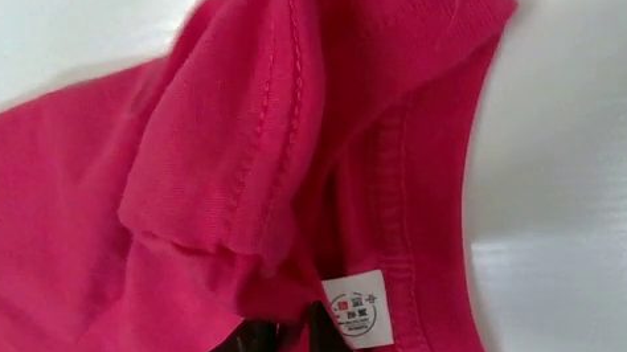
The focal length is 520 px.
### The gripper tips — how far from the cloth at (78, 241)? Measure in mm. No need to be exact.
About 90 mm.

